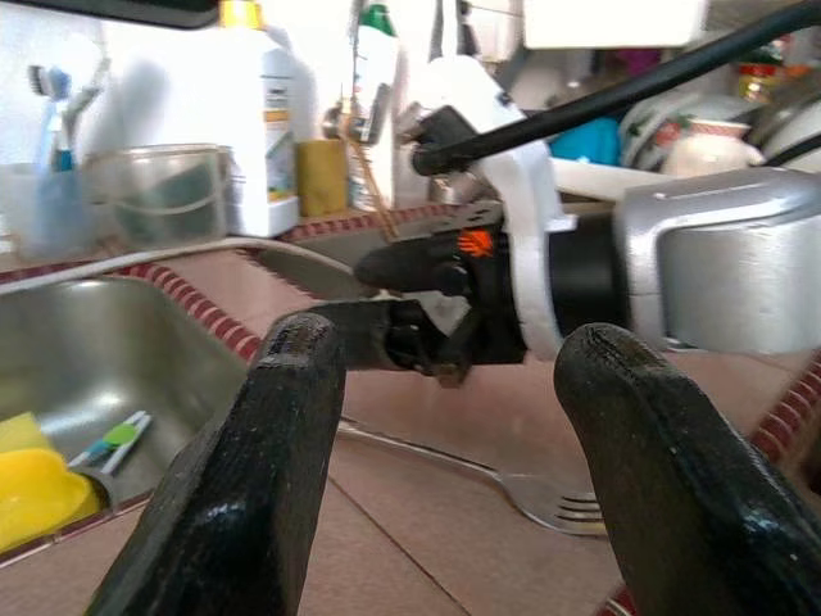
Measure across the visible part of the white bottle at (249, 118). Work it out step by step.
Real span ~ 7.4 cm
Endpoints: (214, 120), (289, 116)
Span in pixels = sqrt((289 - 214)**2 + (120 - 116)**2) = 75 px
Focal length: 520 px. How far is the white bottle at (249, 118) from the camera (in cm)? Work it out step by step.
Depth = focal length * real span / span in pixels = 520 * 7.4 / 75 = 51.3 cm
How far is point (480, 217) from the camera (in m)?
0.202
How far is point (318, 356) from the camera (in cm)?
8.5
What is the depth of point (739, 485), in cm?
5.9
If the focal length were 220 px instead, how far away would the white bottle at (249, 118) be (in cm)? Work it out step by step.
Depth = focal length * real span / span in pixels = 220 * 7.4 / 75 = 21.7 cm
